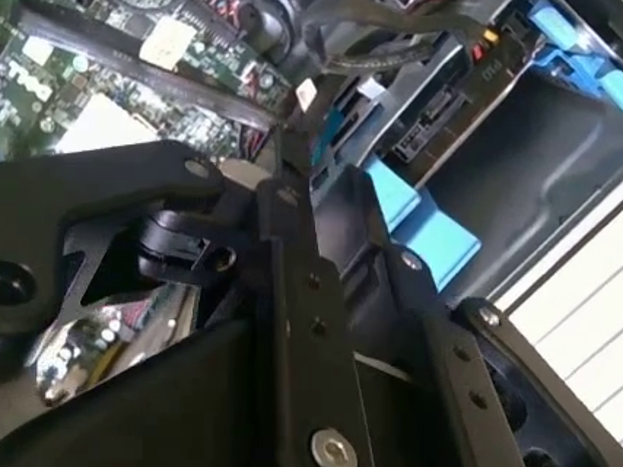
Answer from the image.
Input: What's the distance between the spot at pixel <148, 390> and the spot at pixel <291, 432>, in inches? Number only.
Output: 0.7
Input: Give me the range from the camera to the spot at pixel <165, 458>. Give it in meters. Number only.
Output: 0.063
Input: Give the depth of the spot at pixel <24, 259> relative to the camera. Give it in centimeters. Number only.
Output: 7.0
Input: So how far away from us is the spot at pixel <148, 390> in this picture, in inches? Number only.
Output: 2.7
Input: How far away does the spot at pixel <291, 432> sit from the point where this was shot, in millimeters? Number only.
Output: 65
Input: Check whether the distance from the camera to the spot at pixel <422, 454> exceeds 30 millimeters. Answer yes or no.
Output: Yes
